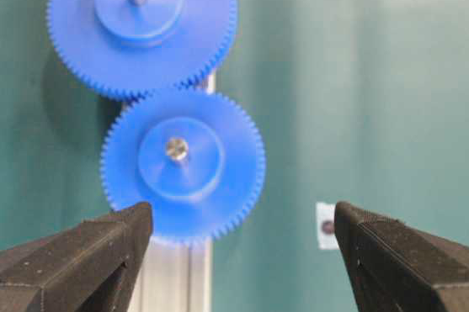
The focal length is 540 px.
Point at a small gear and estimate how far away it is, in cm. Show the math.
Pixel: (130, 44)
Edge pixels: (55, 47), (230, 47)
Size in the image = 230 - 55 = 175 px
True size: about 10.5 cm
Distance = focal length * true size / size in the image = 540 * 10.5 / 175 = 32.4 cm
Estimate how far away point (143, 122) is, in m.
0.31
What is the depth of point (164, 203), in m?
0.30
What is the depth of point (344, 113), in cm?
37.1
